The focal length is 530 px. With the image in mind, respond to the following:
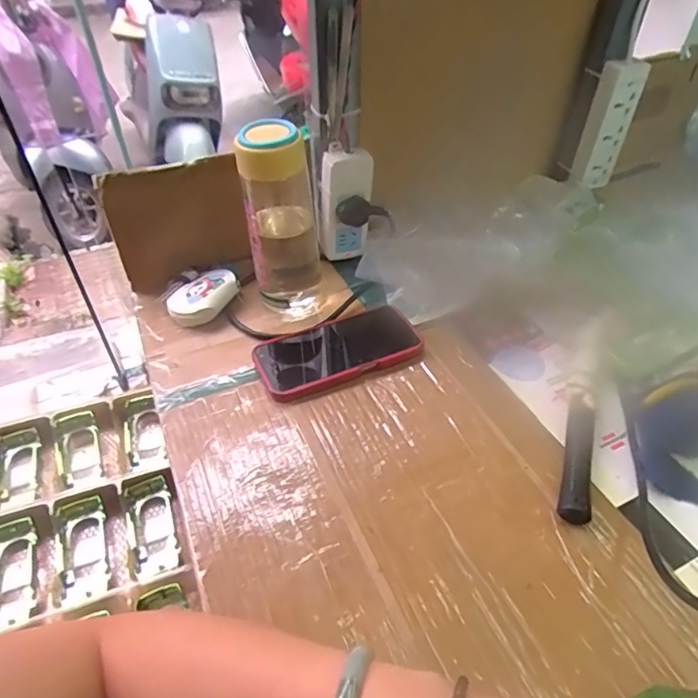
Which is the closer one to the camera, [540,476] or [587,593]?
[587,593]

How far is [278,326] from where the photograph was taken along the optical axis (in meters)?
0.583

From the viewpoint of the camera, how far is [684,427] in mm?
466

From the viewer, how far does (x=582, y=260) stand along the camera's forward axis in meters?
0.605

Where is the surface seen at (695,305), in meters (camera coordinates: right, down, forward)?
(0.360, -0.045, 0.548)

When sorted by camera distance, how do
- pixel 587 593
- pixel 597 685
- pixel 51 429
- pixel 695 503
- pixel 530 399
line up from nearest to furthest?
pixel 597 685 < pixel 587 593 < pixel 695 503 < pixel 530 399 < pixel 51 429

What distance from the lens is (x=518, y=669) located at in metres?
0.344

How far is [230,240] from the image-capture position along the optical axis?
75.7 centimetres

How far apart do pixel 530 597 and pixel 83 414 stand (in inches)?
25.58

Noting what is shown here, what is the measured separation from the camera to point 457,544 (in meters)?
0.403

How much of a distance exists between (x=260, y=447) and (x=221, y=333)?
16.3cm

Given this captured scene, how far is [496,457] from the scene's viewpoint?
1.505 feet

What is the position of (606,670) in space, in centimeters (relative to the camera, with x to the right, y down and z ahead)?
(16.7, 20.8, 34.2)

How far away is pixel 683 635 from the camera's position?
354mm

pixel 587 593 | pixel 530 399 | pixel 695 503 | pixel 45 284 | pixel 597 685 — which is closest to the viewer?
pixel 597 685

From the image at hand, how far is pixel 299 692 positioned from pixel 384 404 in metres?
0.262

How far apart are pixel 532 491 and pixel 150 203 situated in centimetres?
51.2

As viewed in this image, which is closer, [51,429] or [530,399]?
[530,399]

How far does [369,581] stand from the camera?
380 millimetres

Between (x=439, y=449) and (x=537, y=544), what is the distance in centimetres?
10.8

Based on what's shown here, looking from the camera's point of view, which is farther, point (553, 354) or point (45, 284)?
point (45, 284)

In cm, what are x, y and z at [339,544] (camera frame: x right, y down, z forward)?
(-0.8, 14.9, 40.0)

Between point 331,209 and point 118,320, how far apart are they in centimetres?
147.5
